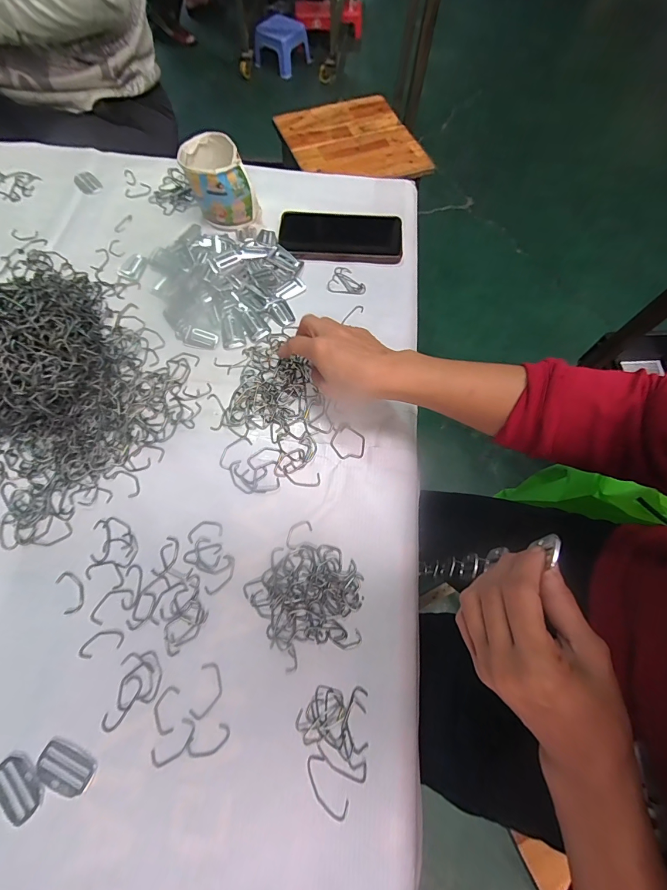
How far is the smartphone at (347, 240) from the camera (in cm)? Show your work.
Edge pixels: (278, 234), (402, 240)
Real size across the view ≈ 17.1 cm
Size in pixels = sqrt((402 - 278)^2 + (240 - 234)^2) = 124 px
Focal length ≈ 360 px
Depth = focal length * real size / size in pixels = 360 * 17.1 / 124 = 49.6 cm
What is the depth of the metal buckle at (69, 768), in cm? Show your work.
Edge pixels: (39, 755), (90, 782)
Real size across the view ≈ 4.6 cm
Size in pixels = sqrt((90 - 39)^2 + (782 - 755)^2) = 58 px
Depth = focal length * real size / size in pixels = 360 * 4.6 / 58 = 28.6 cm
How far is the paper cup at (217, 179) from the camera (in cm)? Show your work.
Edge pixels: (199, 133), (244, 226)
Real size across the view ≈ 13.8 cm
Size in pixels = sqrt((244 - 199)^2 + (226 - 133)^2) = 103 px
Depth = focal length * real size / size in pixels = 360 * 13.8 / 103 = 48.2 cm
